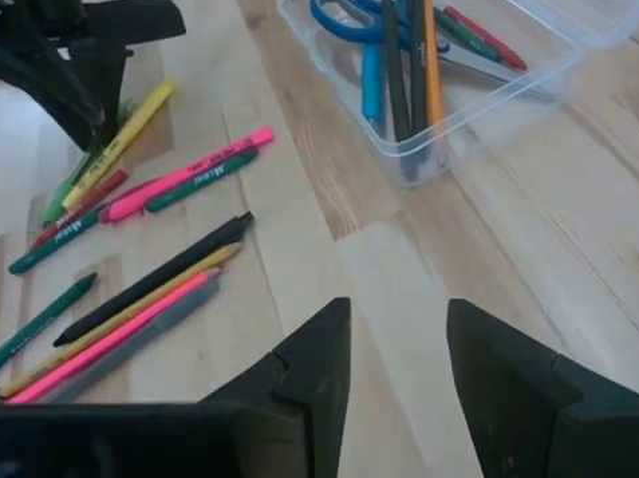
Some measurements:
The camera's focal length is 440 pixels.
1. If this photo were flipped horizontally, left to right, would the orange pencil at pixel (432, 56) be on the left or right side of the black pencil at pixel (150, 280)?
left
2. When the black pencil at pixel (150, 280) is spotted after the orange pencil at pixel (432, 56) during a straight side-to-side glance across the photo, toward which side, left or right, is the glance moving?
left
